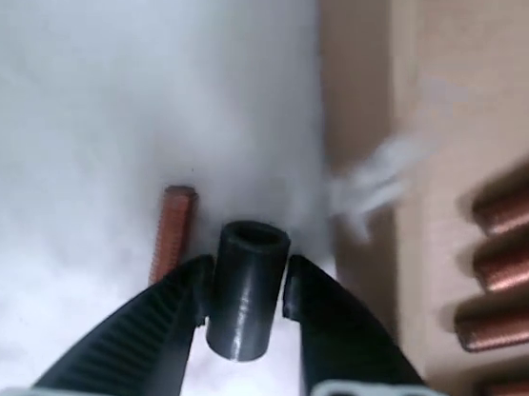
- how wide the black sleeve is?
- Just about 1.8 cm.
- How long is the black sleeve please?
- About 4.0 cm.
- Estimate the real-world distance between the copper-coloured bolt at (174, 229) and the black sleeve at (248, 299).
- Approximately 2.7 cm.
